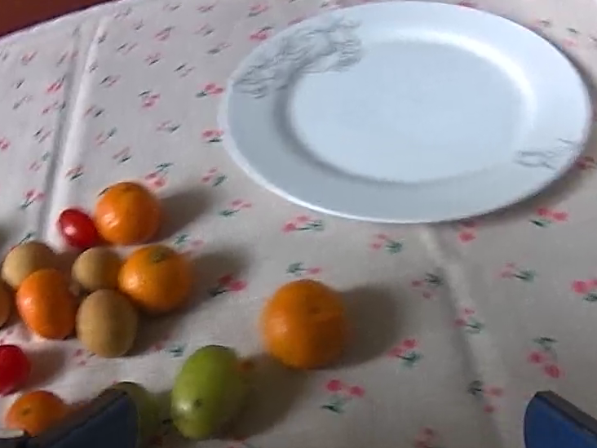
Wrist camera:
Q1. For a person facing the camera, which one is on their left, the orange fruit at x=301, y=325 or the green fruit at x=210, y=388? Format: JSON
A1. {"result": "the orange fruit"}

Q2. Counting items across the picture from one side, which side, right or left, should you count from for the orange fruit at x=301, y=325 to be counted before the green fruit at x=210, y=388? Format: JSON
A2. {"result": "right"}

